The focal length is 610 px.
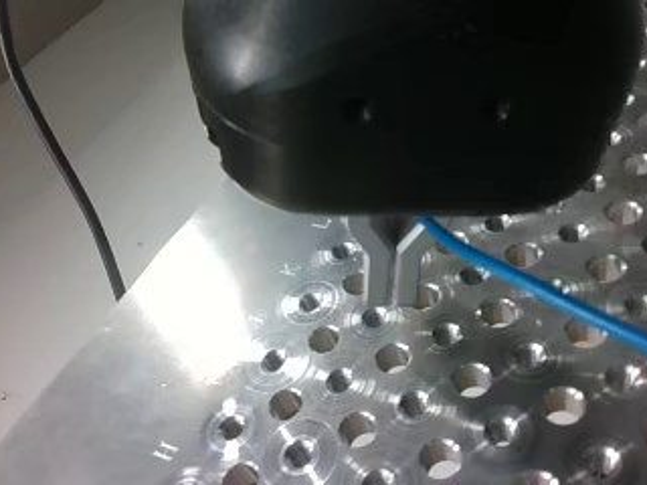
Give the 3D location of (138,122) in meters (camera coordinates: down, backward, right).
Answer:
(-0.337, -1.763, -0.519)

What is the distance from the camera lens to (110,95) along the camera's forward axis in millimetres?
1940

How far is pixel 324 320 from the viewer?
165 mm

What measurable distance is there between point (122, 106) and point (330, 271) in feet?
6.050

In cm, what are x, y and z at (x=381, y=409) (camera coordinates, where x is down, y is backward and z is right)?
(3.9, -14.1, 1.3)

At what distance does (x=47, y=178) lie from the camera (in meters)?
1.655

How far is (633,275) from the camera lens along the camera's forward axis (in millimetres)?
146

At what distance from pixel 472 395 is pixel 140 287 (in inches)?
4.35

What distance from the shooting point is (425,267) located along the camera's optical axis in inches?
6.64

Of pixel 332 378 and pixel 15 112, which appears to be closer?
pixel 332 378

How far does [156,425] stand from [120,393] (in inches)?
0.70

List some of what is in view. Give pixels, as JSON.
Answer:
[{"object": "cable", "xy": [581, 308]}]

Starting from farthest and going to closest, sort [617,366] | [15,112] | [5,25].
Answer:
1. [15,112]
2. [5,25]
3. [617,366]

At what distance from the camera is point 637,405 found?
0.409ft

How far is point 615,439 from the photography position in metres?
0.121

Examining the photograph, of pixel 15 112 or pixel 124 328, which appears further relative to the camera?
pixel 15 112

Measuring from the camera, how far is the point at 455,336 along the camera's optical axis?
150 mm

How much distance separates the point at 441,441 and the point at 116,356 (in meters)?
0.097
